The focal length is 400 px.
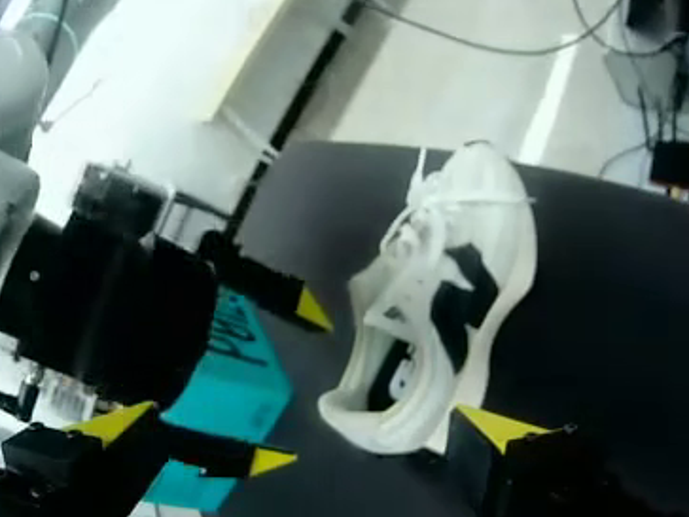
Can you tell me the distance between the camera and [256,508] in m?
0.479

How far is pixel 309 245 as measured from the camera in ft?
2.128

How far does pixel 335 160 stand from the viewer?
69.5 cm

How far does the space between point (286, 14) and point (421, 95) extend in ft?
5.669

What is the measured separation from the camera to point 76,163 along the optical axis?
2447mm

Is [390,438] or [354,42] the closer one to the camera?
[390,438]

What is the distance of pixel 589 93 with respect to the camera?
112.8cm

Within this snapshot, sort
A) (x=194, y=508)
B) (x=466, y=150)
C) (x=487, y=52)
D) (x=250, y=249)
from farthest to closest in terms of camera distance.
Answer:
1. (x=487, y=52)
2. (x=250, y=249)
3. (x=194, y=508)
4. (x=466, y=150)

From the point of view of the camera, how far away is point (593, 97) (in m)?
1.115

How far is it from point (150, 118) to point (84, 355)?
3032 mm

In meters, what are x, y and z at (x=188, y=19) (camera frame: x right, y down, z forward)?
(-1.157, -1.850, 2.511)

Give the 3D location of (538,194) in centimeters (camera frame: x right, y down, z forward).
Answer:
(18.3, -6.0, 34.1)

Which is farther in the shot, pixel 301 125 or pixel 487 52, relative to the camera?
pixel 301 125

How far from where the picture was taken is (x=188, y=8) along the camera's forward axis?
2.480 m

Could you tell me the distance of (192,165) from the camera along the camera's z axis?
289.3 centimetres

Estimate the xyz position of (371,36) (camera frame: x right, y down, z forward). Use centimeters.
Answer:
(24.5, -170.8, 275.8)

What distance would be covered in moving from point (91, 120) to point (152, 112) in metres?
0.479

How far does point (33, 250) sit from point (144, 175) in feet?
9.887

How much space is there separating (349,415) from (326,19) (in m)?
3.537

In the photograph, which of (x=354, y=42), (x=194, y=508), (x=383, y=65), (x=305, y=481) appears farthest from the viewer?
(x=354, y=42)

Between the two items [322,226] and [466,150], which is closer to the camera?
[466,150]

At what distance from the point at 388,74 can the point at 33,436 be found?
8.478 ft

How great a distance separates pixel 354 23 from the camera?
3.149m
